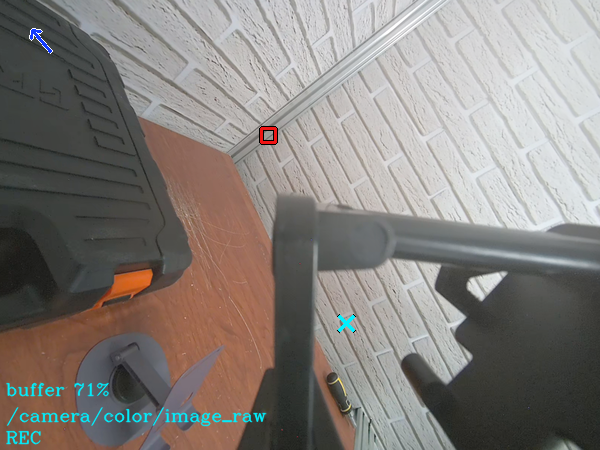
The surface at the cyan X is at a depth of 64cm.
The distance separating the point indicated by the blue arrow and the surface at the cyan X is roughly 67cm.
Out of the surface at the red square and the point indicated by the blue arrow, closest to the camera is the point indicated by the blue arrow.
